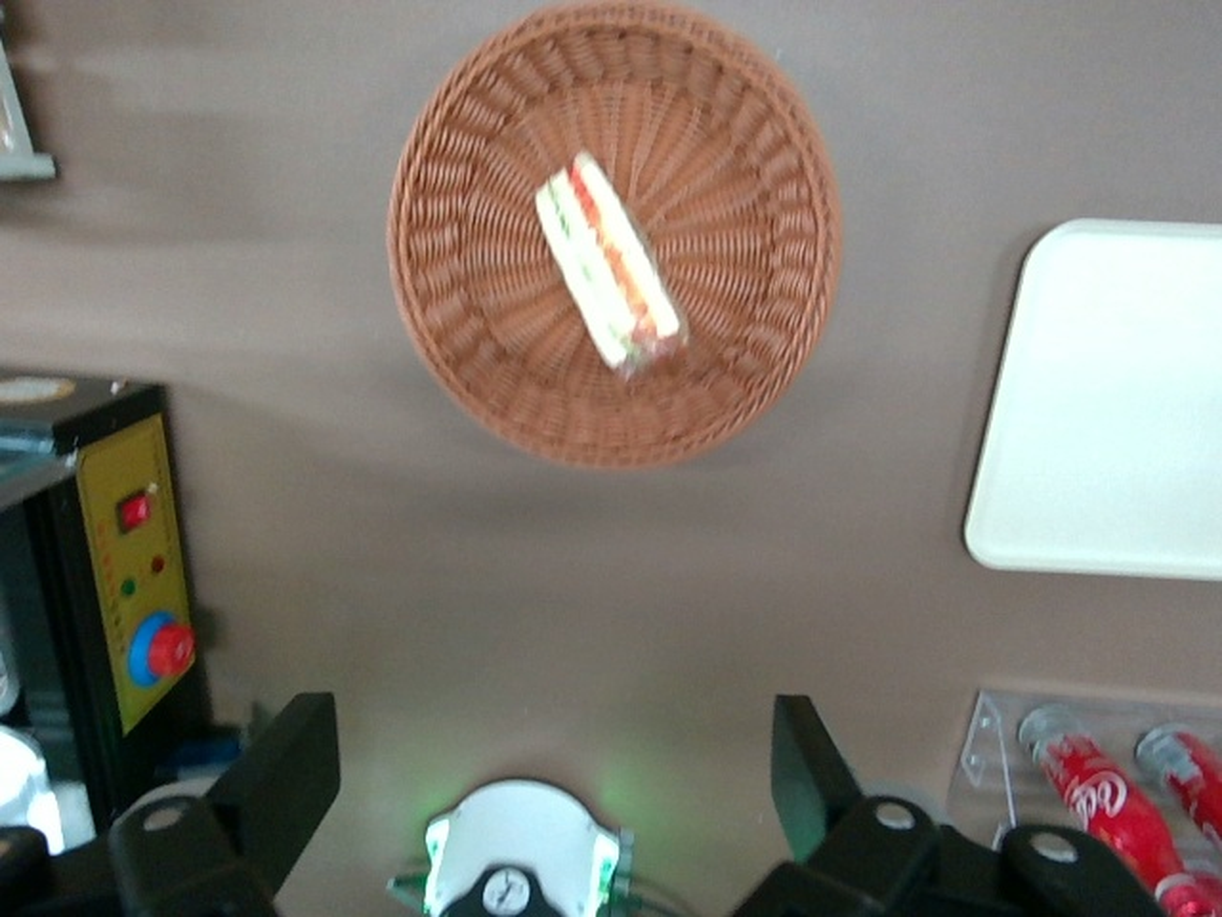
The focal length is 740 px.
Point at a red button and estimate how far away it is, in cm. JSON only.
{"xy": [134, 512], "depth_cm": 55.8}
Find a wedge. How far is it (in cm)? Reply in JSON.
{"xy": [611, 262], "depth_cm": 44.6}
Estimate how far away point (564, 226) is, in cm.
47.1
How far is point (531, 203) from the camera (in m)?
0.52
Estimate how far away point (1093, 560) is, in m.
0.60
